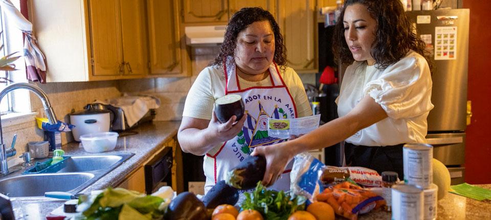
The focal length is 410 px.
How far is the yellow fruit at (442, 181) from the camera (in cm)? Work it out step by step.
Edges: (436, 159), (438, 200)
Physical span: about 12.5 cm
Apparent span = sqrt((438 - 436)^2 + (200 - 159)^2) = 41 px
Depth = focal length * physical span / apparent span = 410 * 12.5 / 41 = 125.0 cm
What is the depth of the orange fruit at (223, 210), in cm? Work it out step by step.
Edges: (213, 210), (238, 211)
Physical span: about 6.4 cm
Apparent span = sqrt((238 - 213)^2 + (211 - 210)^2) = 25 px
Depth = focal length * physical span / apparent span = 410 * 6.4 / 25 = 105.0 cm
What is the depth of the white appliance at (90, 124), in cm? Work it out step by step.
Edges: (69, 121), (111, 121)
Physical span: about 27.6 cm
Apparent span = 111 - 69 = 42 px
Depth = focal length * physical span / apparent span = 410 * 27.6 / 42 = 269.4 cm
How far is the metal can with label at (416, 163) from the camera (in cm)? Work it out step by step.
Edges: (418, 143), (418, 187)
Physical span: about 10.7 cm
Apparent span = 187 - 143 = 44 px
Depth = focal length * physical span / apparent span = 410 * 10.7 / 44 = 99.7 cm
